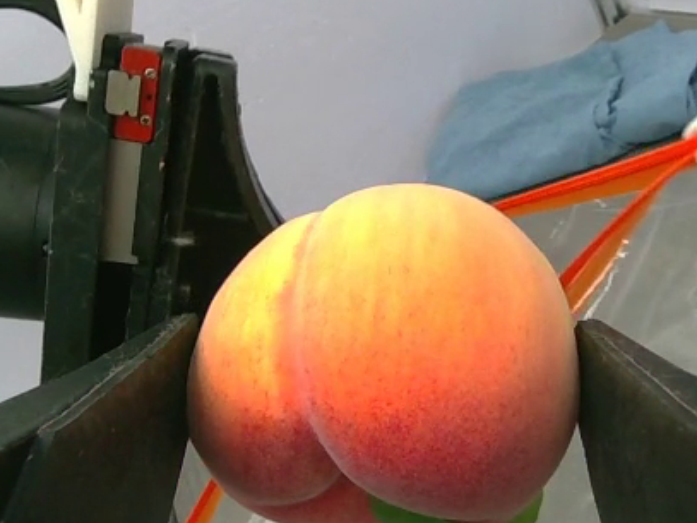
<question>Which object has the greater depth, the spot at pixel (345, 246) or the spot at pixel (139, 78)?</question>
<answer>the spot at pixel (139, 78)</answer>
<question>how about the spot at pixel (593, 482), is it farther than 9 centimetres from the camera
Return a boolean.</question>
<answer>true</answer>
<question>Check which of the spot at pixel (322, 9) and the spot at pixel (268, 465) is farther from the camera.</question>
<answer>the spot at pixel (322, 9)</answer>
<question>does the spot at pixel (129, 323) exceed 40 centimetres in distance from the camera
Return a boolean.</question>
<answer>false</answer>
<question>What is the true 3D distance from the spot at pixel (322, 9) to the spot at pixel (345, 246)?</question>
<answer>62.0 centimetres</answer>
<question>From where this photo was taken, how far away is the spot at pixel (206, 2)?</question>
<answer>64.1 centimetres</answer>
